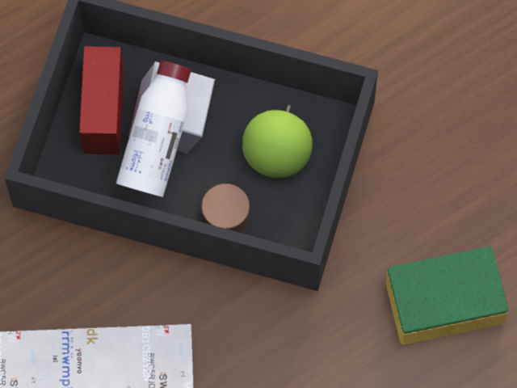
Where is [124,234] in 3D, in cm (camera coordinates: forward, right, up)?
(217.0, -12.5, -3.8)

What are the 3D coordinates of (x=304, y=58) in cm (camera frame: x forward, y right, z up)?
(216.1, 4.3, 12.6)

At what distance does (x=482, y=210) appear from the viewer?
2.19 meters

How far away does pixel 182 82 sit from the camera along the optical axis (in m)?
2.11

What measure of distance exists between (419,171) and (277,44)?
18.3 cm

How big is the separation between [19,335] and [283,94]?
0.35m

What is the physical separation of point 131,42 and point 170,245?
214mm

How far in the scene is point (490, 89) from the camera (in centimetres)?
223.1

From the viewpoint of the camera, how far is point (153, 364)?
211.6cm

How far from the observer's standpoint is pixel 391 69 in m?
2.24

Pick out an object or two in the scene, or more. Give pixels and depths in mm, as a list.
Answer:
- sponge (447,295): 2114 mm
- bottle (156,131): 2098 mm

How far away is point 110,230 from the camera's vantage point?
7.123 feet

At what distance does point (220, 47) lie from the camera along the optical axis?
2188 millimetres

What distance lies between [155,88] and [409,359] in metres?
0.34

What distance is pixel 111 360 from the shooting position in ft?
6.95
